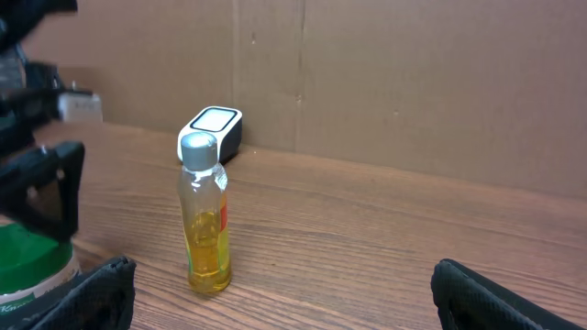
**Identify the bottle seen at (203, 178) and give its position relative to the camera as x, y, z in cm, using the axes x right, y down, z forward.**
(-7.7, 1.3, 26.3)

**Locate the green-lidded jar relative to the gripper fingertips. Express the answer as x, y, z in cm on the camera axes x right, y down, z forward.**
(-19.4, 4.4, 13.4)

